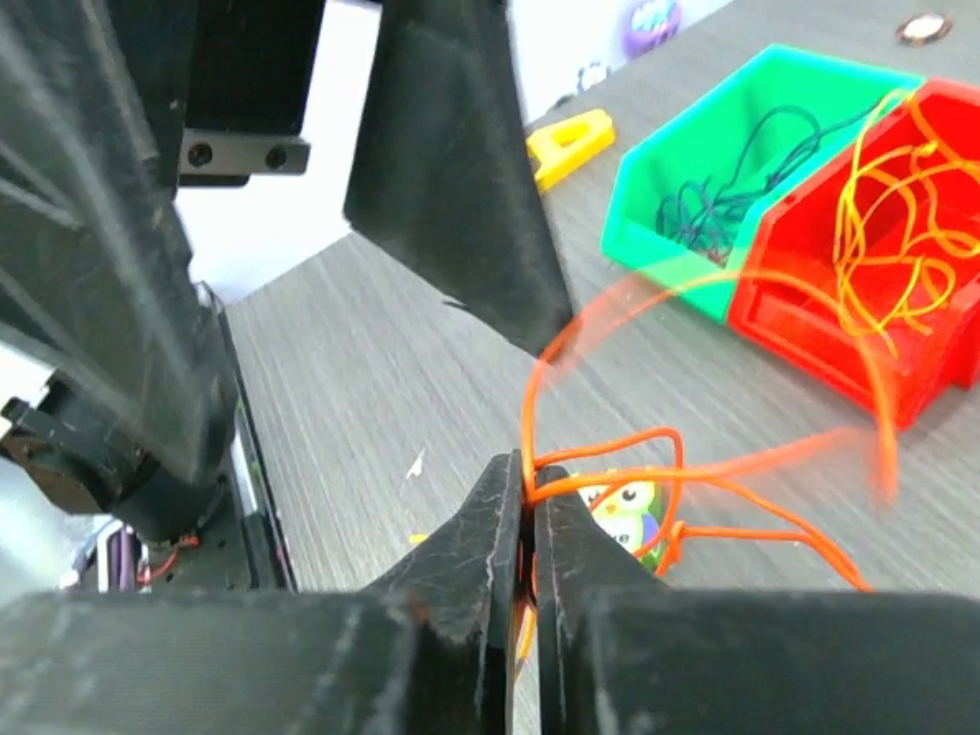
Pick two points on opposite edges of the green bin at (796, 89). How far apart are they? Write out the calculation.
True size ≈ 18.7 cm
Edges: (628, 266), (833, 58)
Size in pixels = √((833 - 628)² + (266 - 58)²) = 292 px
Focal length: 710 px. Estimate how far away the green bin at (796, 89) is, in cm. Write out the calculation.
Depth = focal length · true size / size in pixels = 710 · 18.7 / 292 = 45.5 cm
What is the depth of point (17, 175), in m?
0.100
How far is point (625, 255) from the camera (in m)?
0.481
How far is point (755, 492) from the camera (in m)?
0.376
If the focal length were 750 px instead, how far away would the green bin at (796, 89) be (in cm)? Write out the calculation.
Depth = focal length · true size / size in pixels = 750 · 18.7 / 292 = 48.0 cm
